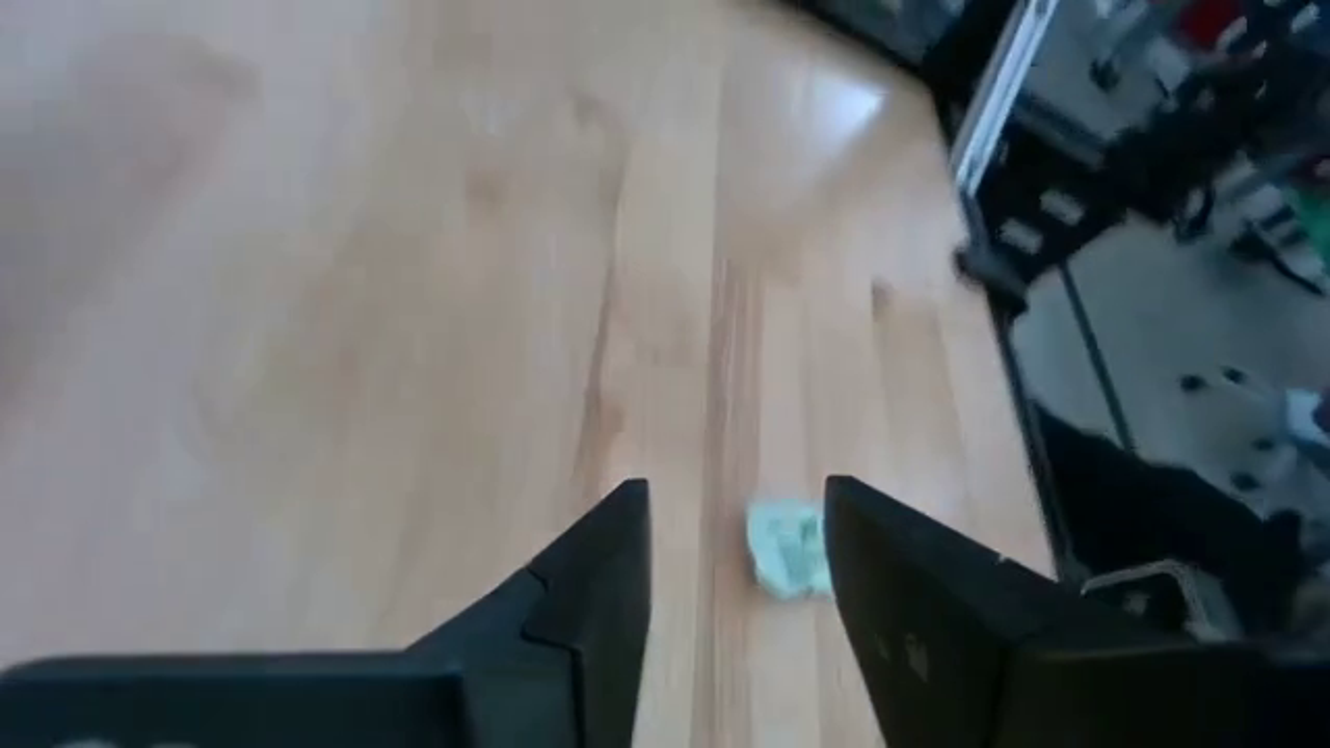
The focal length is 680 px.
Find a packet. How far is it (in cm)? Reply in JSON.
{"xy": [786, 545], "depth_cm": 23.8}
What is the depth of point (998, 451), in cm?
32.9
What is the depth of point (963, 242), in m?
0.423
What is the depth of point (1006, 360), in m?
0.375
